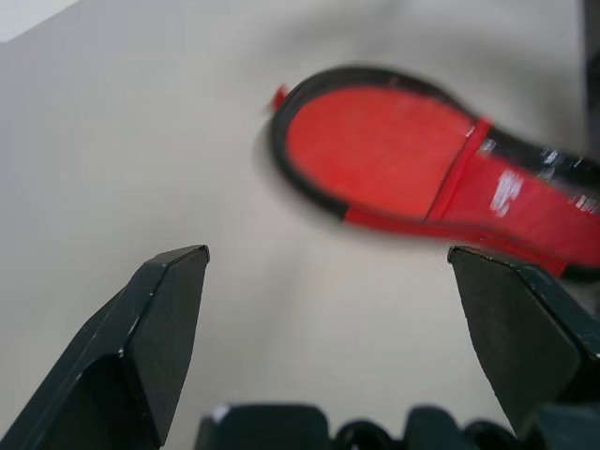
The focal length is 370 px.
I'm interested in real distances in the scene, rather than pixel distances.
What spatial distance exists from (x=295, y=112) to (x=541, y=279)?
0.263 meters

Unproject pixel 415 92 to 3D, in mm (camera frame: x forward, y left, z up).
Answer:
(330, -103, 121)

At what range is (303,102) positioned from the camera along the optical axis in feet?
1.030

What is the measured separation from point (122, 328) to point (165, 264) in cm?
1.8

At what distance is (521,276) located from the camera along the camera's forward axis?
0.073 metres

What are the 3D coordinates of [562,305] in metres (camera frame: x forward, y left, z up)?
(0.065, -0.047, -0.014)

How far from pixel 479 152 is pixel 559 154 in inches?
2.65

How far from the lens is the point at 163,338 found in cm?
6.9

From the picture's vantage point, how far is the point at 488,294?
0.273 feet

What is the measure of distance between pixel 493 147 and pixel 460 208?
7.5cm

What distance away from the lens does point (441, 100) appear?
326 mm

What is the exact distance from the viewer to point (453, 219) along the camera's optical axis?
0.255 metres

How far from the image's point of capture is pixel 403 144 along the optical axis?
0.974 feet

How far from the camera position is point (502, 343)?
0.251 feet

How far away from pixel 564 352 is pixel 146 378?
0.228ft

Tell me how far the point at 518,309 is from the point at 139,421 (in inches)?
2.88

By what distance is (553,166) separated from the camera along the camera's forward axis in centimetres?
28.9

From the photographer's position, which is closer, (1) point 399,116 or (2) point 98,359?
(2) point 98,359

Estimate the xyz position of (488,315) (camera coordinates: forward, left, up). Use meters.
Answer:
(0.083, -0.042, -0.020)

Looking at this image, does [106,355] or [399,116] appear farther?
[399,116]

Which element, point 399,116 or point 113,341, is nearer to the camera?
point 113,341
